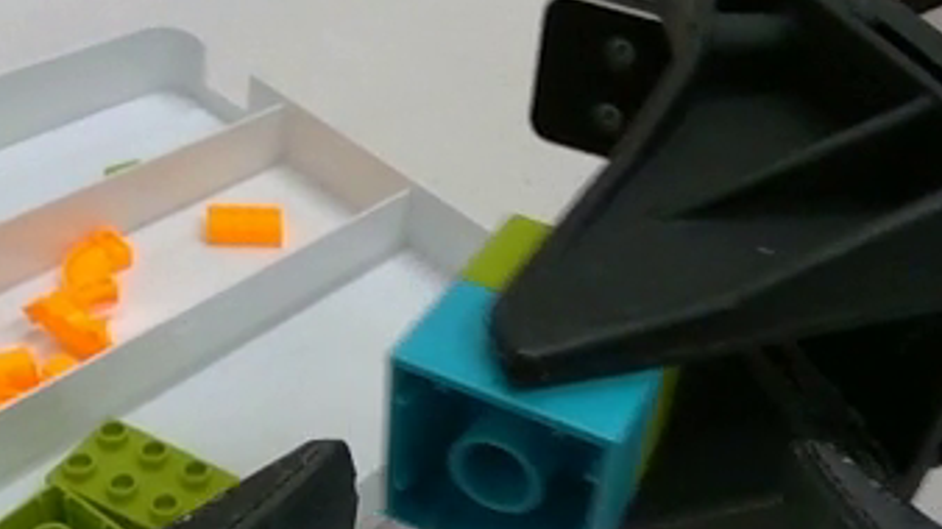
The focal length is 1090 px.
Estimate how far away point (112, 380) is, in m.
0.380
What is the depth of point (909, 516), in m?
0.112
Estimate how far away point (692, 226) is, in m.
0.158
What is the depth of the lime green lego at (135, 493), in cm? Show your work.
True span ~ 3.2 cm
Edge pixels: (120, 525), (162, 440)
Span in pixels = sqrt((162 - 120)**2 + (525 - 440)**2) = 95 px
Distance from the camera = focal length * true span / span in pixels = 1090 * 3.2 / 95 = 36.7 cm
